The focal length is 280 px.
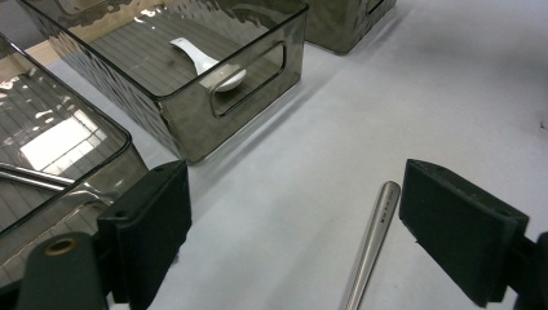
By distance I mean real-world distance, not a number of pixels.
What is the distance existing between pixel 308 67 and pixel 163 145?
0.171m

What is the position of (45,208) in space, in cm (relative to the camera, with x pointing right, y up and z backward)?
(-10.7, -2.5, -13.0)

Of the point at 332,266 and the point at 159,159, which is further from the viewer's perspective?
the point at 159,159

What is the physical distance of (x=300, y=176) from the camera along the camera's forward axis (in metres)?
0.224

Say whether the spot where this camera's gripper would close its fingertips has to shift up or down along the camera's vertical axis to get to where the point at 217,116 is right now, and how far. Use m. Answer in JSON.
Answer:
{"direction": "up", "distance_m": 0.037}

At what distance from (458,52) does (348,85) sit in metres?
0.144

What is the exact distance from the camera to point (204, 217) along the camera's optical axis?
0.205 metres

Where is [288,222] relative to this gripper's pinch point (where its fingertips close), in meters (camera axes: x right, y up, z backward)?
(0.001, -0.041, -0.088)

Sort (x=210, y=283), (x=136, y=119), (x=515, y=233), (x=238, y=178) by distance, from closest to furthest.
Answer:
(x=515, y=233) → (x=210, y=283) → (x=238, y=178) → (x=136, y=119)

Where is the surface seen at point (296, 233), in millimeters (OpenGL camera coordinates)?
(16, -55, -197)

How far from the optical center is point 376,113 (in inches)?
10.38

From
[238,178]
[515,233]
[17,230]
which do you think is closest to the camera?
[515,233]

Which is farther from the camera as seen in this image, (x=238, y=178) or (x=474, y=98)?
(x=474, y=98)

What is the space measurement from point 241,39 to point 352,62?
0.423 feet

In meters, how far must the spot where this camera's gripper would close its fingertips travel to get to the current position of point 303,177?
0.111

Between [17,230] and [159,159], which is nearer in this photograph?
[17,230]

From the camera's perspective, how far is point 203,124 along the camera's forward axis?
0.209m

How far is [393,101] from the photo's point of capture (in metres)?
0.272

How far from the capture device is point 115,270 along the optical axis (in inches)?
2.55

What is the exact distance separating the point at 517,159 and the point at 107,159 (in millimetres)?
299

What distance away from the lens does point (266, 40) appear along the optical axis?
0.211m

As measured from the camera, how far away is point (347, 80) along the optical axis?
29.2 cm

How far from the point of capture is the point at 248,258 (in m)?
0.187

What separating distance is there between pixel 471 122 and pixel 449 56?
0.101 metres

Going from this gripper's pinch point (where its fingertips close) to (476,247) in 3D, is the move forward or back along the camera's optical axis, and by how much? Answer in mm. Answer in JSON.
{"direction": "back", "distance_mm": 44}

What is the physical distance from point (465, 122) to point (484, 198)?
22.5cm

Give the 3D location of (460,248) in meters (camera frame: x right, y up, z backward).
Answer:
(0.050, -0.025, -0.074)
